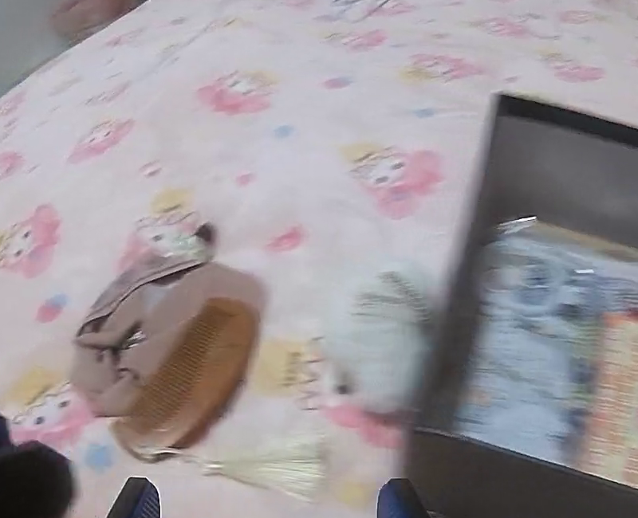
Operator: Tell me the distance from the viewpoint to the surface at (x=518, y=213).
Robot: 338 mm.
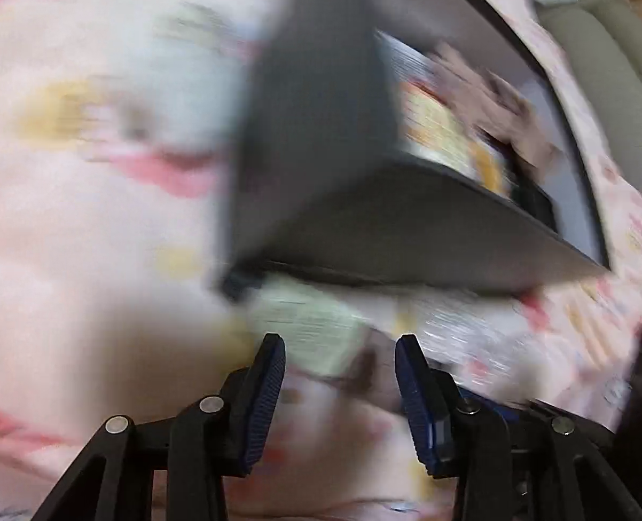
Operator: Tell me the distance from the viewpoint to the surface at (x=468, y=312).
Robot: 223 mm.
